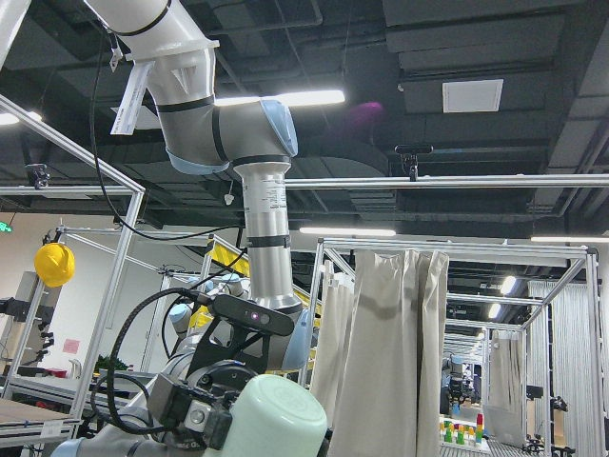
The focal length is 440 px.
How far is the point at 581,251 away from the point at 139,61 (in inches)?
71.11

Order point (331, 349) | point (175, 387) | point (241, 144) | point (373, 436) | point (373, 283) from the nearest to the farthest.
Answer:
1. point (175, 387)
2. point (241, 144)
3. point (373, 436)
4. point (373, 283)
5. point (331, 349)

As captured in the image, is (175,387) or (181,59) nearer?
(175,387)

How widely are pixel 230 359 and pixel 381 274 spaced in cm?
163.1

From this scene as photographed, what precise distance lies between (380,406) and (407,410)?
132 millimetres

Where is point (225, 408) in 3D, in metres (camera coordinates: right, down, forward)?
(-0.061, 0.137, 0.331)

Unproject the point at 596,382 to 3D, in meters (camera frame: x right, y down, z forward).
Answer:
(1.102, 0.589, 1.662)

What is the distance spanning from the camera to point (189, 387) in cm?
35.9

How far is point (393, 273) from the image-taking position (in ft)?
6.682

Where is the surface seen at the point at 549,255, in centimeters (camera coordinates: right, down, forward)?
(103.1, 12.1, 186.0)

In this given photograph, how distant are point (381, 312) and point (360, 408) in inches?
16.51

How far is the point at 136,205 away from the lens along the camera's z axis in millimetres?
1866

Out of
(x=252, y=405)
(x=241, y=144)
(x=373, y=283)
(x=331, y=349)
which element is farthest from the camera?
(x=331, y=349)

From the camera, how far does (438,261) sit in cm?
192.3

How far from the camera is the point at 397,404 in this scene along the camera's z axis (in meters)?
1.796

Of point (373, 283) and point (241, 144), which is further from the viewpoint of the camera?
point (373, 283)

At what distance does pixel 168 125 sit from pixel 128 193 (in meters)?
1.200

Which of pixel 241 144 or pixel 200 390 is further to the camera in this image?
pixel 241 144

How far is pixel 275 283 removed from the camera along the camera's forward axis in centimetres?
77.8

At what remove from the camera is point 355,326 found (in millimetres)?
2012

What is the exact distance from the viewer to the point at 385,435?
5.832ft

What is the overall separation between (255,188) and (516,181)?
0.928m

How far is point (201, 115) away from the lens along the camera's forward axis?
0.830m
